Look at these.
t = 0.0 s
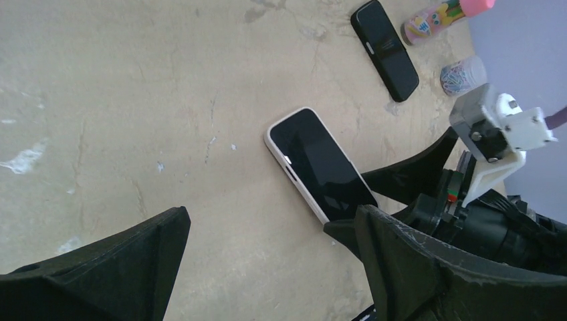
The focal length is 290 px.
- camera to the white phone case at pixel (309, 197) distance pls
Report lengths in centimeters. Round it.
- approx. 30 centimeters
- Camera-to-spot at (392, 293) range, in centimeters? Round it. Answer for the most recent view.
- approx. 10 centimeters
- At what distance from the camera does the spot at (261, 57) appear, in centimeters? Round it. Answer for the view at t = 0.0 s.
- approx. 31 centimeters
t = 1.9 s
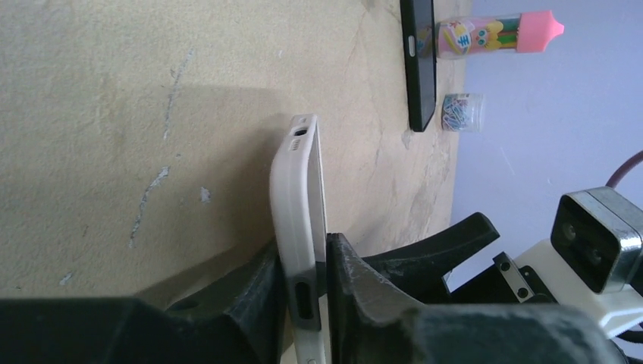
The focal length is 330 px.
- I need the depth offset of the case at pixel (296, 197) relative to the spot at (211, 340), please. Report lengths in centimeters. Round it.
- approx. 5 centimeters
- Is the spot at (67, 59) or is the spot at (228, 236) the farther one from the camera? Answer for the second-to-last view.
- the spot at (228, 236)
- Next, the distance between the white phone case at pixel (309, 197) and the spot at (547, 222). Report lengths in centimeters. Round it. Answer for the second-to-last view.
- approx. 19 centimeters
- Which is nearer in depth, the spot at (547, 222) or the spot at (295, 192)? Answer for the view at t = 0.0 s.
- the spot at (547, 222)
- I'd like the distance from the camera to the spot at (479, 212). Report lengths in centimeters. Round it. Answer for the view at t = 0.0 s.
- approx. 22 centimeters
